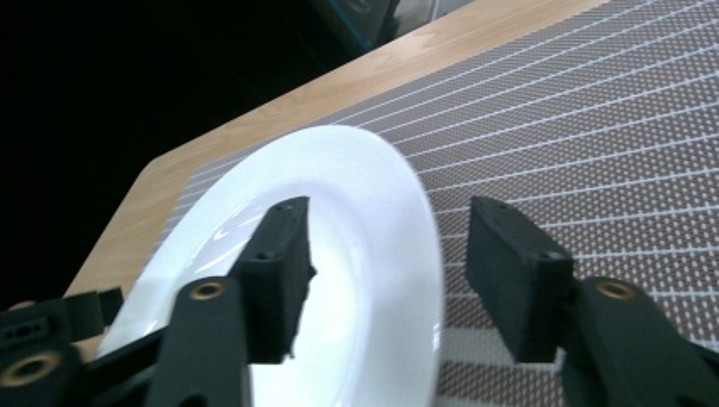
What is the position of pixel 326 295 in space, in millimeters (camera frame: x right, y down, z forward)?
(-15, 43, 172)

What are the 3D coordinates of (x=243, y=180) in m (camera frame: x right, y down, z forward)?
(-0.069, -0.014, 0.222)

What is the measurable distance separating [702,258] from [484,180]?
0.247 ft

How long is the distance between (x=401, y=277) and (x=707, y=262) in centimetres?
8.3

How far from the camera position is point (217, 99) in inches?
53.95

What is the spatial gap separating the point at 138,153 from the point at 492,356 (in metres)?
1.32

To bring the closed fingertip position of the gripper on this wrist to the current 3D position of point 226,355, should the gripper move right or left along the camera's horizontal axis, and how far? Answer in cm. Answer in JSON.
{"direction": "left", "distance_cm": 2.8}

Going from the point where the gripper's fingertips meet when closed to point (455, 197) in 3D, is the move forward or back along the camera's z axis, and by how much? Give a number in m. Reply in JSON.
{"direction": "forward", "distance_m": 0.051}

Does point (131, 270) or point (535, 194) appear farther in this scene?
point (131, 270)

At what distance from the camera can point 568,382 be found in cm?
7.0

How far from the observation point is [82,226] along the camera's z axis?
1.07 m

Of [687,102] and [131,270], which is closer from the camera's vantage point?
[687,102]

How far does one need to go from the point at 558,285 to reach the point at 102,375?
8.2 centimetres

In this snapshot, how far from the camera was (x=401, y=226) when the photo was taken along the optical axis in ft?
0.41

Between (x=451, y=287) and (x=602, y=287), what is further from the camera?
(x=451, y=287)

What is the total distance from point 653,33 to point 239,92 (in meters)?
1.41

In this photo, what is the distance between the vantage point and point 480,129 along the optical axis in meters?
0.18

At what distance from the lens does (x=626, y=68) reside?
0.476 feet

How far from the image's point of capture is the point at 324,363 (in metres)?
0.16

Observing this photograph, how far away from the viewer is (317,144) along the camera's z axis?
18.7 centimetres

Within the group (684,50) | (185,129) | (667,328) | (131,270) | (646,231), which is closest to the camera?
(667,328)

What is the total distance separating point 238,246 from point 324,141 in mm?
86

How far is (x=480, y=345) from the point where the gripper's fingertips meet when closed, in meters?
0.05

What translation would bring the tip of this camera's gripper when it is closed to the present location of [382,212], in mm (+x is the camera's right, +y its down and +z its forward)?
(0, -3, 23)

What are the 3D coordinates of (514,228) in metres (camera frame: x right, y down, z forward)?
(0.034, 0.006, 0.081)

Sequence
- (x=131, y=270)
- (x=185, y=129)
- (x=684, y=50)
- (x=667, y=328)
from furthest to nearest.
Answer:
(x=185, y=129) → (x=131, y=270) → (x=684, y=50) → (x=667, y=328)

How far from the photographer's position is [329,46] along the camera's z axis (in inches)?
50.76
